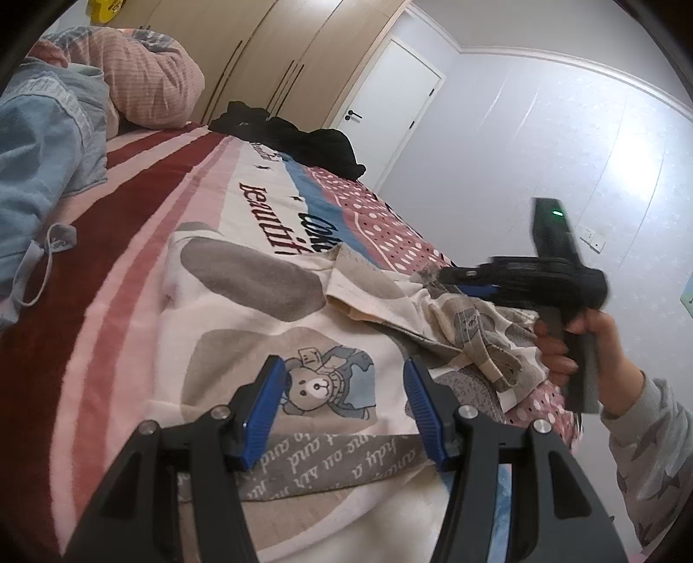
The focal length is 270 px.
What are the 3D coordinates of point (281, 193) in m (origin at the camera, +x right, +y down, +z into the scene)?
(-0.116, -0.178, 0.450)

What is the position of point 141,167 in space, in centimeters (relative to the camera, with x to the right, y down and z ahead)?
(-31.8, -19.3, 28.8)

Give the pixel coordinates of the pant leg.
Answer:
(471, 328)

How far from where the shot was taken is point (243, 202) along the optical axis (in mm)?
340

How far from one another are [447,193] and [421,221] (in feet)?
1.19

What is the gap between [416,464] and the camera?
0.11 metres

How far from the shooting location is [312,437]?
0.10 m

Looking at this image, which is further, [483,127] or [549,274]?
[483,127]

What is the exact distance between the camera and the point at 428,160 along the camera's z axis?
2.29 metres

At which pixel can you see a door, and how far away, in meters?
(381, 100), 2.193 meters

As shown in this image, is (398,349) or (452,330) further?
(452,330)

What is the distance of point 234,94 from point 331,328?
1.97 meters

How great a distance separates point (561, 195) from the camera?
120.1cm

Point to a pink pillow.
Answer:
(143, 82)

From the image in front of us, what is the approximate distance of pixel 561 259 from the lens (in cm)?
17.2

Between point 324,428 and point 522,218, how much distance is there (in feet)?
6.22

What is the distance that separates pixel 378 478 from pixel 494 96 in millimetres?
2734

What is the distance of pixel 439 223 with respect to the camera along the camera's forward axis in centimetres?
210.6

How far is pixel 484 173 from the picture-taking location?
1.74 m

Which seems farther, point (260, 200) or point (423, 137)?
point (423, 137)

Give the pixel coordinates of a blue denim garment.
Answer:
[39, 143]

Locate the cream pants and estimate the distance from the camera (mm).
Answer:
(243,312), 134 mm
